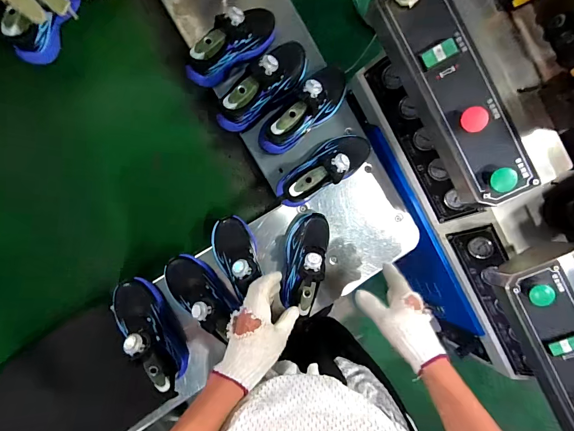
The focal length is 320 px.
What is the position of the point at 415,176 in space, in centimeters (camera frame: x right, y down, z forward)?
(32.1, -9.7, 80.4)

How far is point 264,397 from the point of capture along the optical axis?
1.429 ft

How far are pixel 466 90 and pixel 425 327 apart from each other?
1.289 feet

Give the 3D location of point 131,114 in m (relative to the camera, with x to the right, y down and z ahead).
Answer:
(-0.335, -0.217, 0.690)

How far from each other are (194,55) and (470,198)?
56.5 centimetres

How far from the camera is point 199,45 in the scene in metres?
0.573

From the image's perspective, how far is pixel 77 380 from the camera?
0.637 m

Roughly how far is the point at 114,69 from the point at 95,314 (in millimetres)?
512

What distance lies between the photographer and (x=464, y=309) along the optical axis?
86.1 cm

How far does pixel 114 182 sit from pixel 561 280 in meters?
0.885

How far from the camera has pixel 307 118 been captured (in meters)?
0.616

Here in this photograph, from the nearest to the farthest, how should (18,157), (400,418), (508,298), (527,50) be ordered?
(400,418), (527,50), (508,298), (18,157)

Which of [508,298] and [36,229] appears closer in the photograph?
[508,298]

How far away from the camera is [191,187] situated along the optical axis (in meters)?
0.713

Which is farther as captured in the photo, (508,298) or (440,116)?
(508,298)

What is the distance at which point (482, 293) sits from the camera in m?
0.796

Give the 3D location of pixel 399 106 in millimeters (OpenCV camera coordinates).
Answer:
(266, -258, 757)

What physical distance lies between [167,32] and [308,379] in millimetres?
701

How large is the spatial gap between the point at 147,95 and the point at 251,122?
0.808 ft

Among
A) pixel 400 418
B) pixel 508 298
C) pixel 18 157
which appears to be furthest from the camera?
pixel 18 157

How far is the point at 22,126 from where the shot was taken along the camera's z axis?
761 millimetres

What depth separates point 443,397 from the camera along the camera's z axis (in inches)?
16.70

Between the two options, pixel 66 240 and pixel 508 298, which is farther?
pixel 66 240
